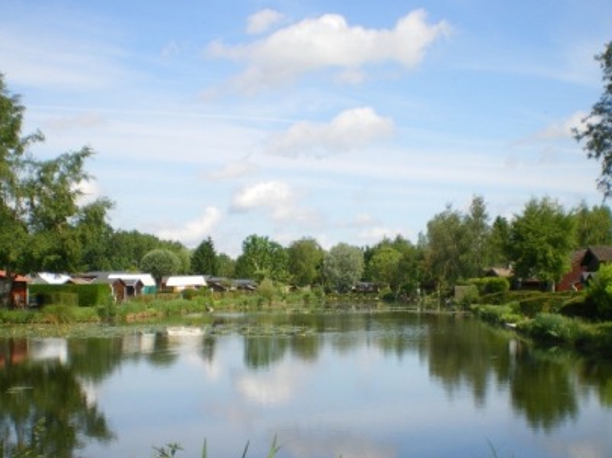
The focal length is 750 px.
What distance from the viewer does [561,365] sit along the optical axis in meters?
20.4

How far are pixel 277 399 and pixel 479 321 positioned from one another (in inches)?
1213

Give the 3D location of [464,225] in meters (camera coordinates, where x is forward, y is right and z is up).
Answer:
(79.83, 16.79, 0.27)

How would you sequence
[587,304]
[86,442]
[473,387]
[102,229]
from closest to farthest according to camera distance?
[86,442], [473,387], [587,304], [102,229]

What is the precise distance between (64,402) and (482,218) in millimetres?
69723

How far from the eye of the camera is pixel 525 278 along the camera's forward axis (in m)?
53.5

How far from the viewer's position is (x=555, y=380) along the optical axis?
1744 centimetres

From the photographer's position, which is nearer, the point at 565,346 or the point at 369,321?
the point at 565,346

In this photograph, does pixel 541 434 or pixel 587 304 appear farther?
pixel 587 304

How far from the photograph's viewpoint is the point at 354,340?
30.2m

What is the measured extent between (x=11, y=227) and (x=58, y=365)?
74.6 feet

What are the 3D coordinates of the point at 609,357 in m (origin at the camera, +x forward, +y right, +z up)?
(21.68, 8.83, -3.74)

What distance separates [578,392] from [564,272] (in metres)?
38.1

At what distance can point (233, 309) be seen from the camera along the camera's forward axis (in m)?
65.8

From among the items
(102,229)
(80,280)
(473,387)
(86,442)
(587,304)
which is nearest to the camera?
(86,442)

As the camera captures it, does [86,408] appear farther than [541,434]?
Yes

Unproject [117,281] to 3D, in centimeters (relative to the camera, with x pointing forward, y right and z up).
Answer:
(6831, -1719, -485)

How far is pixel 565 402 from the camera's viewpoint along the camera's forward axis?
560 inches

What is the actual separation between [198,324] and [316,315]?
547 inches

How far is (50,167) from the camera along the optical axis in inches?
1663

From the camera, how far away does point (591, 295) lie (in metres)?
31.0

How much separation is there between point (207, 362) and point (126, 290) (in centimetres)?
4891

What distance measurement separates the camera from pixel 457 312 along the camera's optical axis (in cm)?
5631
